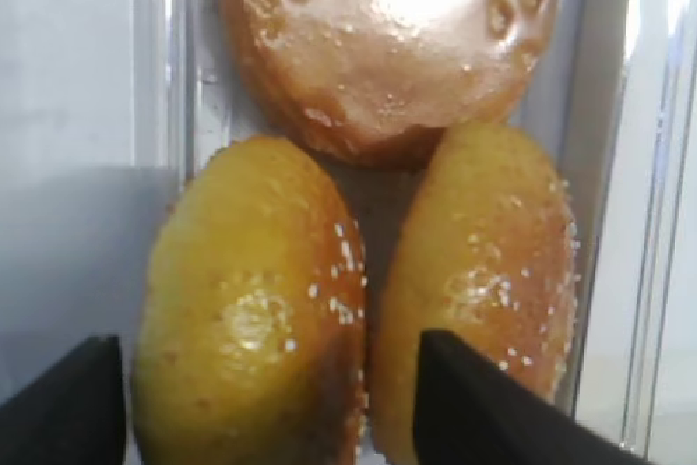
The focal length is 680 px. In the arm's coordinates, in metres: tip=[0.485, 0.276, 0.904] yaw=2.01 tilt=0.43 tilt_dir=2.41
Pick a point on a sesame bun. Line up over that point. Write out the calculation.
Sesame bun: pixel (247, 365)
Spot straight below the gripper: (270, 408)
Gap right in the image ~ -0.008 m
Gap up in the image ~ 0.013 m
Image right, in the arm's axes = (cos(yaw), sin(yaw)) = (cos(2.01), sin(2.01)) = (-0.425, 0.905)
Image up, in the arm's axes = (-sin(yaw), cos(yaw)) = (-0.905, -0.425)
Move = gap right * image right + gap up * image up = -0.008 * (-0.425, 0.905) + 0.013 * (-0.905, -0.425) = (-0.008, -0.013) m
Goal = tip + move = (0.485, 0.276) + (-0.008, -0.013) = (0.477, 0.263) m
Length of the move = sqrt((-0.008)**2 + (-0.013)**2) = 0.015 m
Already lined up (within 0.02 m)? 0.015 < 0.02, so yes
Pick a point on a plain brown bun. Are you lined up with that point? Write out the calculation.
Plain brown bun: pixel (389, 30)
Spot straight below the gripper: (270, 408)
Gap right in the image ~ 0.055 m
Gap up in the image ~ 0.070 m
Image right, in the arm's axes = (cos(yaw), sin(yaw)) = (cos(2.01), sin(2.01)) = (-0.425, 0.905)
Image up, in the arm's axes = (-sin(yaw), cos(yaw)) = (-0.905, -0.425)
Move = gap right * image right + gap up * image up = 0.055 * (-0.425, 0.905) + 0.070 * (-0.905, -0.425) = (-0.087, 0.020) m
Goal = tip + move = (0.485, 0.276) + (-0.087, 0.020) = (0.398, 0.296) m
Length of the move = sqrt((-0.087)**2 + 0.020**2) = 0.089 m
Lined up (within 0.02 m)? 0.089 >= 0.02, so no
